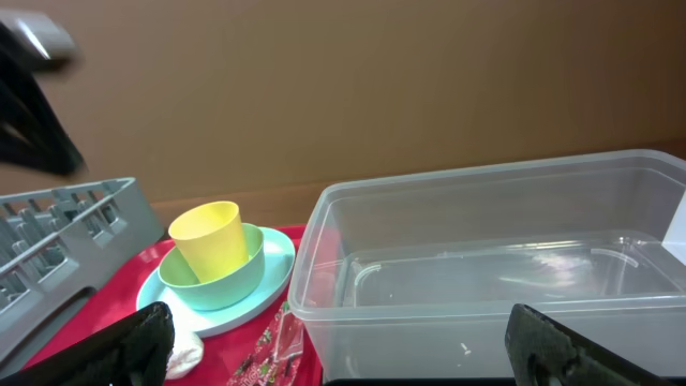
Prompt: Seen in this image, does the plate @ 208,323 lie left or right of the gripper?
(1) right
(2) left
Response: 2

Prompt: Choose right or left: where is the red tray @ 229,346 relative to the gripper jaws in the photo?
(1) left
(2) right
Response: 1

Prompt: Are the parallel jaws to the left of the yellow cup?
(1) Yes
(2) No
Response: 2

